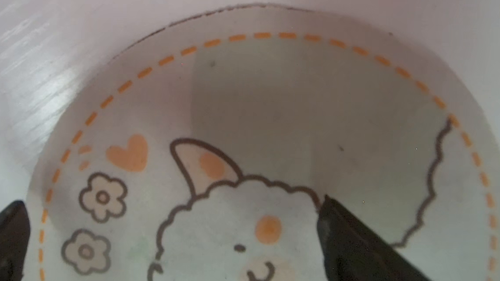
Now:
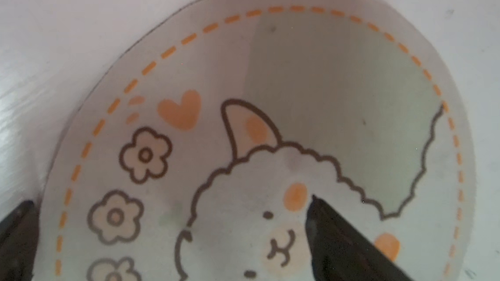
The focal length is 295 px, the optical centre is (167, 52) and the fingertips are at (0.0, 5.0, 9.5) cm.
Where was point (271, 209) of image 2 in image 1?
[242, 242]
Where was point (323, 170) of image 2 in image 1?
[297, 201]
